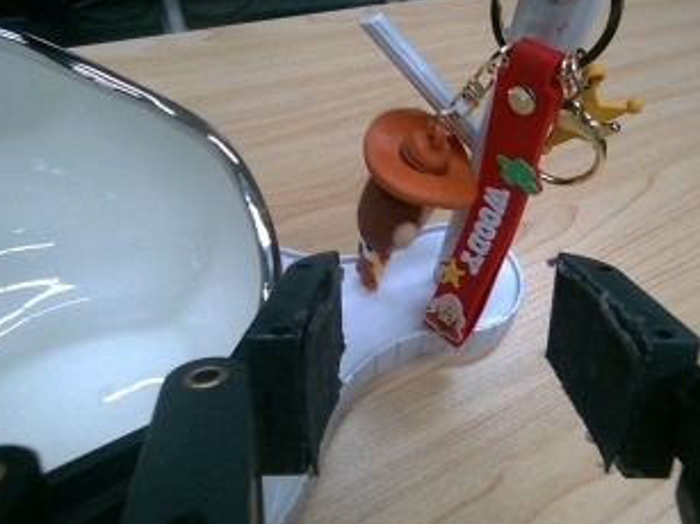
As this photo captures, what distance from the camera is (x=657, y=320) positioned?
0.07 m

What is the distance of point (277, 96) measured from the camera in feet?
1.00

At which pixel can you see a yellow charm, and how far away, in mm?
(603, 110), 120 mm

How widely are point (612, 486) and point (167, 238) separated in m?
0.18

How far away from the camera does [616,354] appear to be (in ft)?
0.25

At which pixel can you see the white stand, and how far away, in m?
[407, 322], 0.194 m

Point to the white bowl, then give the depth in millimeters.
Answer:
(62, 244), 165 millimeters

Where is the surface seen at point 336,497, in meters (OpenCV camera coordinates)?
(-0.004, 0.079, 0.167)

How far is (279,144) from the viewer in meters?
0.28

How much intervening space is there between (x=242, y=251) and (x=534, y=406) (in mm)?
125

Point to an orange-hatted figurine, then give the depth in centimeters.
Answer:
[411, 183], 14.2 centimeters

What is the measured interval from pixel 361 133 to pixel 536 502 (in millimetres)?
207

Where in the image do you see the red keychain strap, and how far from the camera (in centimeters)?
[484, 208], 14.7 centimeters

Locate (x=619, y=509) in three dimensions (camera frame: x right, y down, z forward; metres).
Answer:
(0.095, 0.087, 0.164)

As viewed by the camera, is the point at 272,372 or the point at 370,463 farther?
the point at 370,463

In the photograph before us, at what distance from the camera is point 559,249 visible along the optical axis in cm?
23.7

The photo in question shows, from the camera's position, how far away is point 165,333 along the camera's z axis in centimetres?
18.2

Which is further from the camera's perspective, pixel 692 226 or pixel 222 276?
pixel 692 226

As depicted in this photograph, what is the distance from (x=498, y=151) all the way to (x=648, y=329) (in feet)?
0.25

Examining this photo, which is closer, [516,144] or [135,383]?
[516,144]

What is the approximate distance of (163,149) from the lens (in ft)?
0.49

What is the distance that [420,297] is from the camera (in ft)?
0.66
